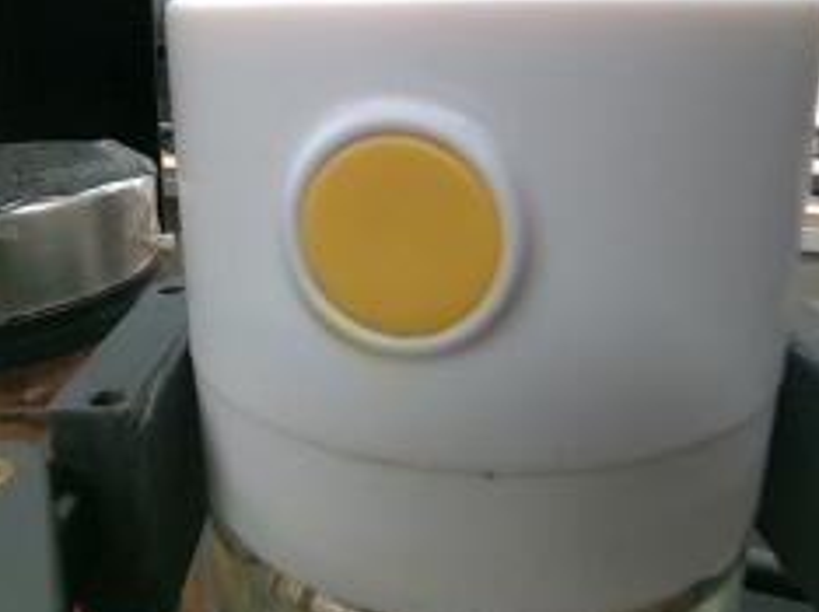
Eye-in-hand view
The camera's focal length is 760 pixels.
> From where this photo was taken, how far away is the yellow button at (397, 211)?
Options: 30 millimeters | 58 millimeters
58 millimeters
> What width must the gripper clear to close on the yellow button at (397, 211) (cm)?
1.5 centimeters
